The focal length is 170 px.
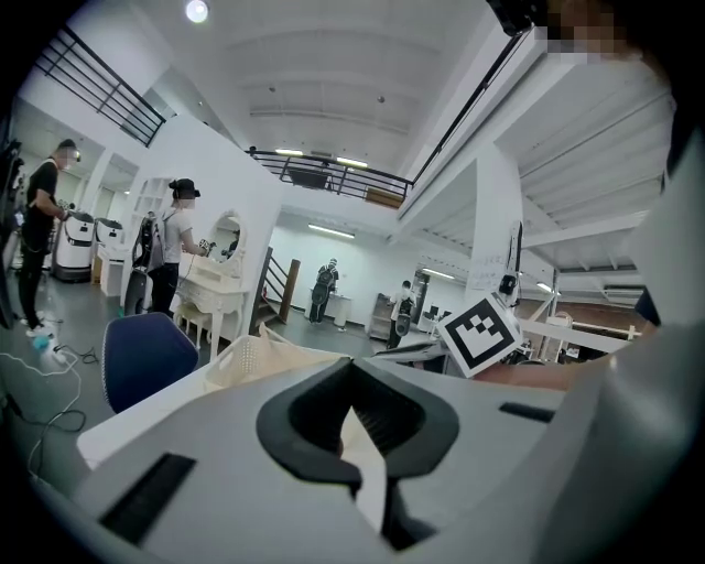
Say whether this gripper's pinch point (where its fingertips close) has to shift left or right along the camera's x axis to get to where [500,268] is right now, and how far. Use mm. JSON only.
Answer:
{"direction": "right", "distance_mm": 811}

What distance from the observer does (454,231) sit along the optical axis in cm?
295.0

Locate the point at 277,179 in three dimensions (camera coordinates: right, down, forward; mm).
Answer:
(-899, -1207, 1713)

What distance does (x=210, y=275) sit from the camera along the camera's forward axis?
4.945ft

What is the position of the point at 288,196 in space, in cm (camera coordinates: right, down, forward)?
(-138.6, -179.7, 324.4)

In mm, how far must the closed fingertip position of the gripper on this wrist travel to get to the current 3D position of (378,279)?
4529

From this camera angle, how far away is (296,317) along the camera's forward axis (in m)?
3.85

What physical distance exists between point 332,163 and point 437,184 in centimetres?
271.1

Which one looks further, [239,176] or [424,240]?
[424,240]

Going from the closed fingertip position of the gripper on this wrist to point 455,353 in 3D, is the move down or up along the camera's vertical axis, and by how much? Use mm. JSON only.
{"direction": "down", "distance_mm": 21}

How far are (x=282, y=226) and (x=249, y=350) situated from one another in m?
4.61

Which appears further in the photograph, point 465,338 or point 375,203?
point 375,203

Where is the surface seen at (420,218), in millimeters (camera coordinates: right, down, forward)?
(1070, -965, 2432)

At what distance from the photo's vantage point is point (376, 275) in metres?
4.58

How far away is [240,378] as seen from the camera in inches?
15.94

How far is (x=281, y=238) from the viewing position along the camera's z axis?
14.415 ft

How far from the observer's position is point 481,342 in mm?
132

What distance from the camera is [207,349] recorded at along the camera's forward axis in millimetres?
1399

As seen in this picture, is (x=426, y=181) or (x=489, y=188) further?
(x=426, y=181)

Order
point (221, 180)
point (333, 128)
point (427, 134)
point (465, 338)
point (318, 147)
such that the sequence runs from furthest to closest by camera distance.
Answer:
point (318, 147)
point (333, 128)
point (427, 134)
point (221, 180)
point (465, 338)

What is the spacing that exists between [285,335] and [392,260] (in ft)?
11.01

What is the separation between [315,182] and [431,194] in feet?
9.28

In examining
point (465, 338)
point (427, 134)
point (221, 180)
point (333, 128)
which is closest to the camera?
point (465, 338)

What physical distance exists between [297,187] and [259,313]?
2.72m

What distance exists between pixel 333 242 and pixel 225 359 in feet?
14.38

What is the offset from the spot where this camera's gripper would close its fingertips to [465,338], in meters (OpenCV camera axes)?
(0.105, 0.006, 0.032)

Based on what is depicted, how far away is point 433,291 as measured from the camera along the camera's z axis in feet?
16.86
